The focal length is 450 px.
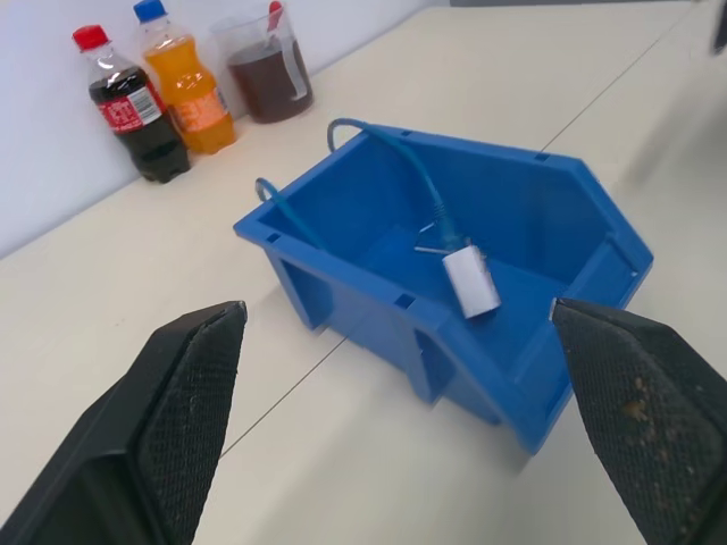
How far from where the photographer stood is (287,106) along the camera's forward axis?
0.585m

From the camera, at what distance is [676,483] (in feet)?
0.205

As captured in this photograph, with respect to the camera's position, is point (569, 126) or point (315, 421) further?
point (569, 126)

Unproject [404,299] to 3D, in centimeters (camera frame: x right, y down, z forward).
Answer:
(1.7, 1.0, 18.3)

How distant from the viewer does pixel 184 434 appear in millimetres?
69

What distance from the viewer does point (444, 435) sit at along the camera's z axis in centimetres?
22.2

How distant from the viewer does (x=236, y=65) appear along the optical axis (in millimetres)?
556

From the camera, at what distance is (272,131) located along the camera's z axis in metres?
0.578

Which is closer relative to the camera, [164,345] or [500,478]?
[164,345]

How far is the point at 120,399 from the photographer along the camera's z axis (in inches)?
2.51

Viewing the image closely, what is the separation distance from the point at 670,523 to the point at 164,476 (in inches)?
2.85

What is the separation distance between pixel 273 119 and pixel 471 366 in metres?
0.516

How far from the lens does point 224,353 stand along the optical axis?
88 mm

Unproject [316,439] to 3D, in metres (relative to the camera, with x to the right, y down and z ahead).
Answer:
(-0.025, 0.088, 0.238)

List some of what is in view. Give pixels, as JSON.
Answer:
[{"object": "blue cable", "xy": [423, 173]}]

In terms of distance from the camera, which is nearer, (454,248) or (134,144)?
(454,248)
